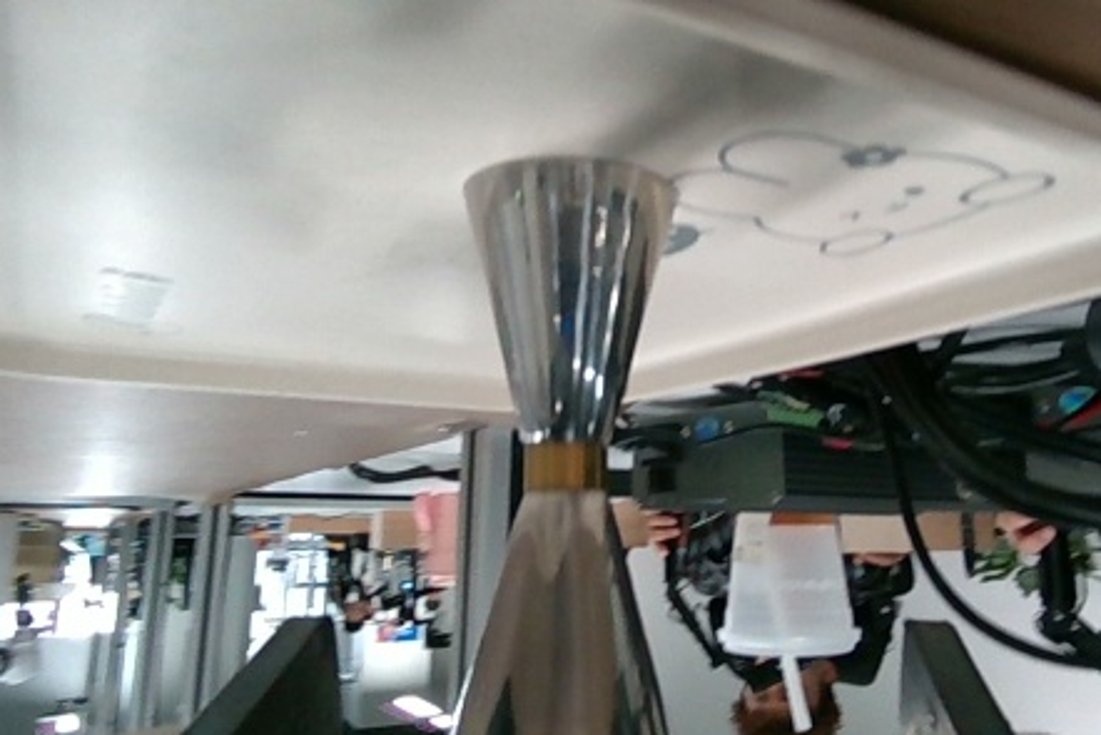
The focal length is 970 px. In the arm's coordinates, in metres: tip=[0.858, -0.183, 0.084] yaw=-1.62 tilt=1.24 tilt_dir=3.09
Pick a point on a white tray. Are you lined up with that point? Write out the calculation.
White tray: pixel (210, 28)
Where the gripper would land if lowered vertically: (618, 457)
Offset right in the image ≈ -0.048 m
Offset up in the image ≈ 0.064 m
Image right, in the arm's axes = (cos(yaw), sin(yaw)) = (cos(-1.62), sin(-1.62)) = (-0.049, -0.999)
Image up, in the arm's axes = (-sin(yaw), cos(yaw)) = (0.999, -0.049)
Move = offset right · image right + offset up · image up = -0.048 · (-0.049, -0.999) + 0.064 · (0.999, -0.049) = (0.066, 0.045) m
New position = tip + move = (0.858, -0.183) + (0.066, 0.045) = (0.924, -0.138) m
Length of the move = √(0.066² + 0.045²) = 0.080 m
Lined up (within 0.02 m)? 0.080 ≥ 0.02, so no
